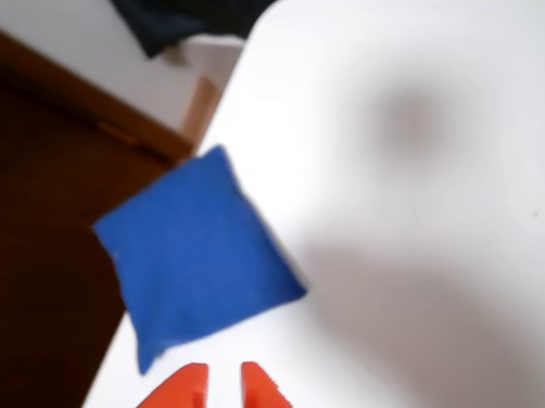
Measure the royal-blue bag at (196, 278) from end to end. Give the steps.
Physical size: about 8.9 cm
Edges: (151, 186), (221, 329)
Size in the image = sqrt((221 - 151)^2 + (329 - 186)^2) = 159 px
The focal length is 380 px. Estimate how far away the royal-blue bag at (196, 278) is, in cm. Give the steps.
Distance = focal length * physical size / size in the image = 380 * 8.9 / 159 = 21.3 cm
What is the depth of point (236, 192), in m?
0.197
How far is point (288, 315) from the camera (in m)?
0.175
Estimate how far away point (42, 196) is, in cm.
56.7
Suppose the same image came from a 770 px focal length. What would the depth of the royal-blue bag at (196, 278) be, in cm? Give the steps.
Distance = focal length * physical size / size in the image = 770 * 8.9 / 159 = 43.1 cm
